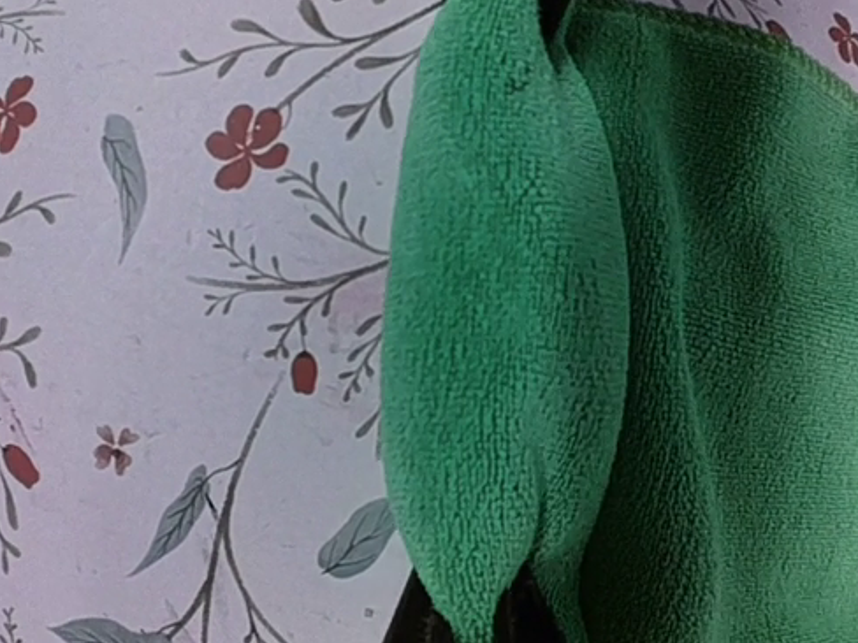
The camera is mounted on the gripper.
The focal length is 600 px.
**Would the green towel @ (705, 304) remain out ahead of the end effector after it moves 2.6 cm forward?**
yes

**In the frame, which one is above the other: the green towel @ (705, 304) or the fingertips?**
the green towel @ (705, 304)

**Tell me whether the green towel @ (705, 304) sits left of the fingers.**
no

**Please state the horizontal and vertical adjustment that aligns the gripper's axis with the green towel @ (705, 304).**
right by 4.8 cm; up by 3.2 cm

